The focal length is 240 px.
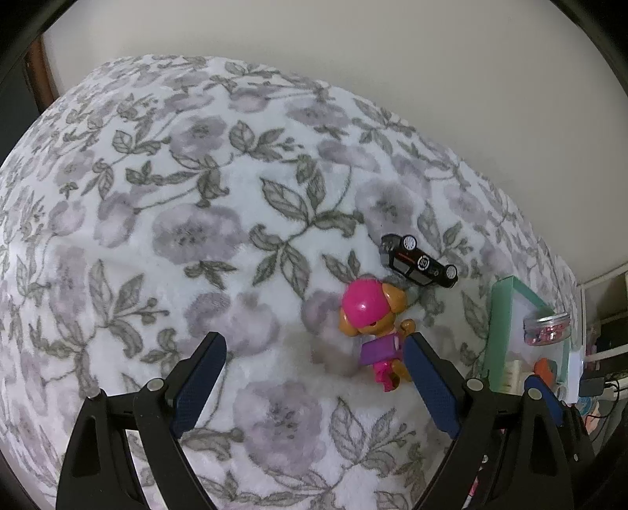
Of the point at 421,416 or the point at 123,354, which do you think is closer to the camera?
the point at 123,354

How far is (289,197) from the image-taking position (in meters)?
0.20

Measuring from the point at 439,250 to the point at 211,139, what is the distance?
9.88 inches

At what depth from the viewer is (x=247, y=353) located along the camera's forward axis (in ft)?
0.50

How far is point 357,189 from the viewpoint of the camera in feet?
0.69

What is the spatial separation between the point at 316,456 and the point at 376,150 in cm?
29.8

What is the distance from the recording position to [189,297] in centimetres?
15.4

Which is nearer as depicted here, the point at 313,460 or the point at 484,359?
the point at 313,460

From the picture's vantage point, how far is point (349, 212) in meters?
0.20

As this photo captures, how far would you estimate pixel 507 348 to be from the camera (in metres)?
0.17

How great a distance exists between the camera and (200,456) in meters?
0.12

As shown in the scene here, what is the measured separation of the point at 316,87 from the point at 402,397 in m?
0.37

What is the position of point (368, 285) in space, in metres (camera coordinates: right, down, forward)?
(0.035, 0.010, 0.151)

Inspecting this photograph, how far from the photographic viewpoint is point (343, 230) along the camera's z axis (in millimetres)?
197

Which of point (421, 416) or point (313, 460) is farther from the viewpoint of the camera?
point (421, 416)

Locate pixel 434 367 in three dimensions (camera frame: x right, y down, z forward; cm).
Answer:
(4.7, 3.8, 8.0)

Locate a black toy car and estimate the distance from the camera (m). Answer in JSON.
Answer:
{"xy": [418, 262], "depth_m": 0.171}

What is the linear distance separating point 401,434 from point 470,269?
0.580 ft
